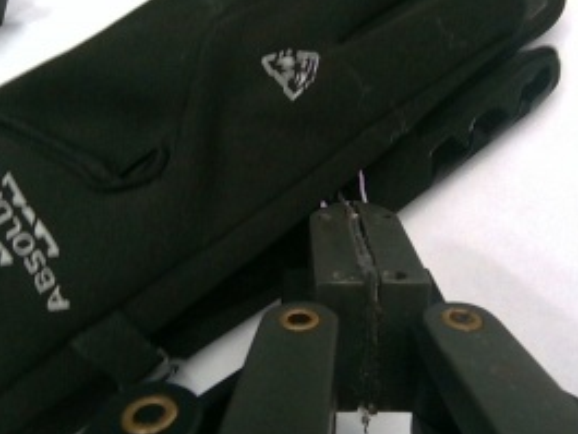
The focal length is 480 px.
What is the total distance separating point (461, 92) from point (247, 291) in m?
0.086

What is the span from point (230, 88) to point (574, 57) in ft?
0.400

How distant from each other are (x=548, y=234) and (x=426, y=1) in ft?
0.245

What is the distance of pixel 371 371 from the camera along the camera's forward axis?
0.076 m

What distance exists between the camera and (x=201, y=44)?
120 mm

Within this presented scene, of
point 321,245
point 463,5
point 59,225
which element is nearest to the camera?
point 321,245

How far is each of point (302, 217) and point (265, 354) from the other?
1.96 inches

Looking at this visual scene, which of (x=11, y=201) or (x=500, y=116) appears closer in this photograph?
(x=11, y=201)

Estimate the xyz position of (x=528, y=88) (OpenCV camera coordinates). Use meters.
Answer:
(0.076, -0.041, 0.146)

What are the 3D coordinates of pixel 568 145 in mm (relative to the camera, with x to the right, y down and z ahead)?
(87, -22, 143)

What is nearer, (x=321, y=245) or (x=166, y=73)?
(x=321, y=245)

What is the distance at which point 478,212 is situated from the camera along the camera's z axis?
13.8cm

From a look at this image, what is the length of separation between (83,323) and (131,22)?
0.071 m

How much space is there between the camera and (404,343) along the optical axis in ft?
0.247

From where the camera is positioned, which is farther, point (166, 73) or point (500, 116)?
point (500, 116)

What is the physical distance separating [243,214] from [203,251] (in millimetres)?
15

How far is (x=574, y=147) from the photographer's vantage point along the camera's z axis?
0.466ft

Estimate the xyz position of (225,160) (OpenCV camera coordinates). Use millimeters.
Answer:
(-16, -14, 119)

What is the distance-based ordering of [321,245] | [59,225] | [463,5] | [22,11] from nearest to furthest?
[321,245] → [59,225] → [463,5] → [22,11]

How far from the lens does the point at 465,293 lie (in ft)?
0.418

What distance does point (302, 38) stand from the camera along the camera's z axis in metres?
0.122

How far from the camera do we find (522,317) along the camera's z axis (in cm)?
12.2

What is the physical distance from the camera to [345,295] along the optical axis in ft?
0.243
